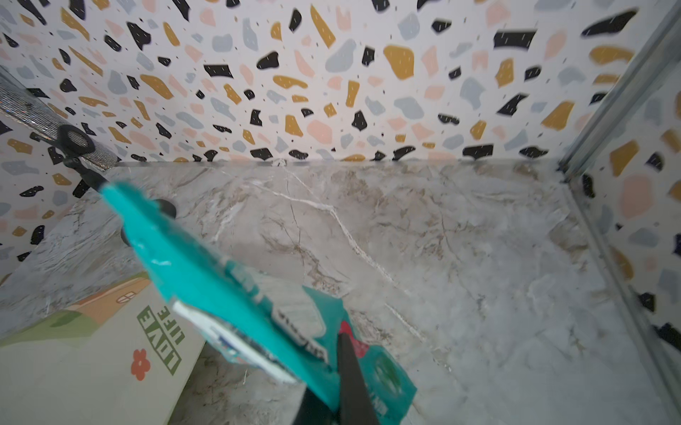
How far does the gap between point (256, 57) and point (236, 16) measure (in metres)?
0.06

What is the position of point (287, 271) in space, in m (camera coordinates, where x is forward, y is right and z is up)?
(0.414, -0.083, -0.098)

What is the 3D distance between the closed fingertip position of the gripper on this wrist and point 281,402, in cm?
29.3

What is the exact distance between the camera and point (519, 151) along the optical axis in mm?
478

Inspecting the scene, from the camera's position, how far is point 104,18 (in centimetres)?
42.0

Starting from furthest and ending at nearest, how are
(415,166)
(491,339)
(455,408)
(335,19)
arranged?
(415,166) → (335,19) → (491,339) → (455,408)

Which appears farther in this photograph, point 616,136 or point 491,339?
point 616,136

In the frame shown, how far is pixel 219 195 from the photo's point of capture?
552 mm

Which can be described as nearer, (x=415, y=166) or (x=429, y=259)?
(x=429, y=259)

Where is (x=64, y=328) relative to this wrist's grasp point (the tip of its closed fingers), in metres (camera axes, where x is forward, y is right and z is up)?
(0.106, -0.228, -0.042)

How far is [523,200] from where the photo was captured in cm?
41.9

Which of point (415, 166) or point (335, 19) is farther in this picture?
point (415, 166)

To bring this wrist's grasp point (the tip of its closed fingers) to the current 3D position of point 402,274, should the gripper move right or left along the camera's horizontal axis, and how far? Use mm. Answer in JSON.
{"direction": "right", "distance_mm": 106}

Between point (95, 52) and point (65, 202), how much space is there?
1.419ft

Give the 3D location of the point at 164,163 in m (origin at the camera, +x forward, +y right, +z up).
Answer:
(0.659, -0.473, 0.122)

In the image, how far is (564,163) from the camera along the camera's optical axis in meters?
0.46

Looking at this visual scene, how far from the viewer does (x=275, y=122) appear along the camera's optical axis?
1.739 feet

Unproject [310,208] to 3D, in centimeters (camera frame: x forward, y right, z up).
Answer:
(48.7, -5.0, 0.4)

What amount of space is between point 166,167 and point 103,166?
8.20 inches

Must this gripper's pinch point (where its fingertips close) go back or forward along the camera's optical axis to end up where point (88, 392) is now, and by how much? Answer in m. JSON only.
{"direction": "forward", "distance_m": 0.096}

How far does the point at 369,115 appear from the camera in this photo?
480mm

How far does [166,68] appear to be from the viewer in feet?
1.56

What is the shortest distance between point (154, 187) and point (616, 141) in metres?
0.95

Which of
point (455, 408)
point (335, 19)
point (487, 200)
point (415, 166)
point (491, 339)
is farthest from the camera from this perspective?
point (415, 166)

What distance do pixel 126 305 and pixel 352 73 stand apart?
0.44m

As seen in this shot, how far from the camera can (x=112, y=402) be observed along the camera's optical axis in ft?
0.66

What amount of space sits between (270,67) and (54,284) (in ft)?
1.98
